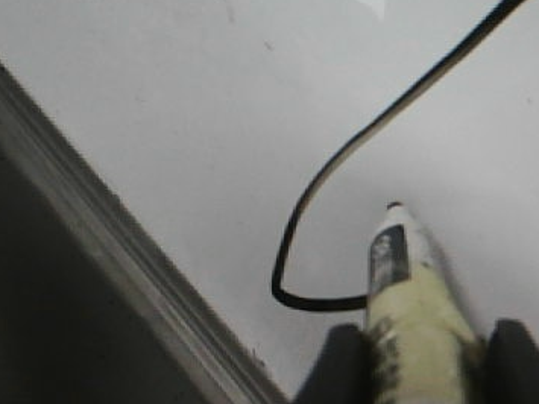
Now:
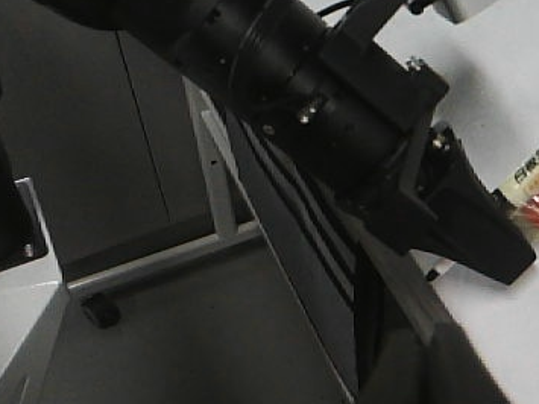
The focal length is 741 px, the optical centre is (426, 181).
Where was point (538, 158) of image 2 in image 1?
moved
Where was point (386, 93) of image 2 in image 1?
moved
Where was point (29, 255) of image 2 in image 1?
out of view
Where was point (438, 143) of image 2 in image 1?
moved
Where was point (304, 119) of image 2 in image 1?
moved
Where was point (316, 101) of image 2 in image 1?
moved
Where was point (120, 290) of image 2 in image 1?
out of view
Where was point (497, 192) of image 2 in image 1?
moved
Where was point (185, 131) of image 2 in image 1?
out of view
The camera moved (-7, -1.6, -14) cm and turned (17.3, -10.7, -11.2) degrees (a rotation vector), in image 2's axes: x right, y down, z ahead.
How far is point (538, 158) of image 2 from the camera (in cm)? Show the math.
Match in image 1: it moved, so can't triangulate
Depth by eye ≈ 34.5 cm
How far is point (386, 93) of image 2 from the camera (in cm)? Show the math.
Match in image 1: it moved, so can't triangulate
Depth by eye ≈ 31.2 cm
